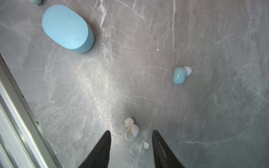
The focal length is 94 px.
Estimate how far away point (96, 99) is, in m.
0.14
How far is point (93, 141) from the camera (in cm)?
13.6
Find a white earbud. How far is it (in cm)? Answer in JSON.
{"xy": [131, 132], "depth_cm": 12.4}
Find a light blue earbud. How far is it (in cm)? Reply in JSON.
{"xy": [179, 75], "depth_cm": 11.9}
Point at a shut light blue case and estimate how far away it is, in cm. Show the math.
Position in the image: (67, 27)
Edges: (58, 43), (78, 15)
Size in the image = sqrt((78 - 58)^2 + (43 - 15)^2) = 34 px
Physical size ≈ 4.0 cm
Depth = focal length * physical size / size in the image = 94 * 4.0 / 34 = 11.1 cm
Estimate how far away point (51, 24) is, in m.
0.11
